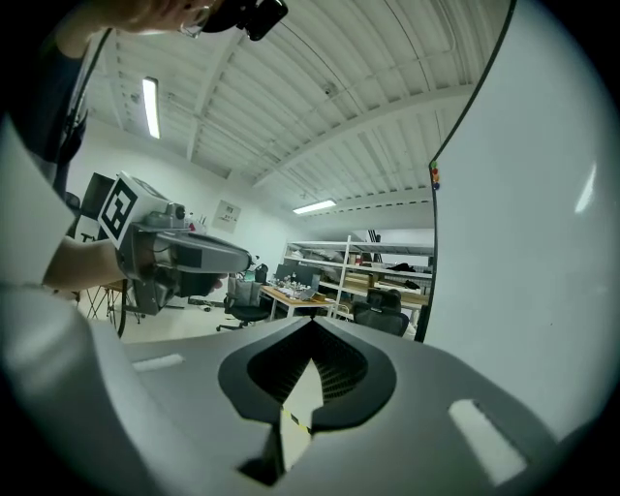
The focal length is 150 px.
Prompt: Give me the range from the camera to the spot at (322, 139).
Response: approx. 155.9 centimetres

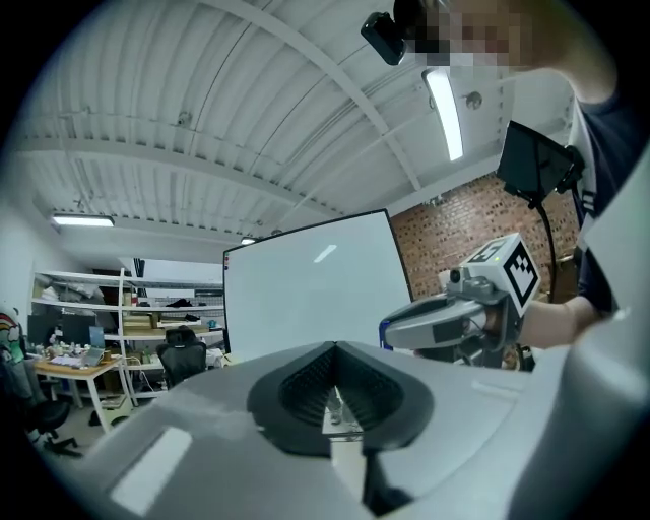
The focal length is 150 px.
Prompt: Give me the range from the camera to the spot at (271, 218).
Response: approx. 258.4 centimetres

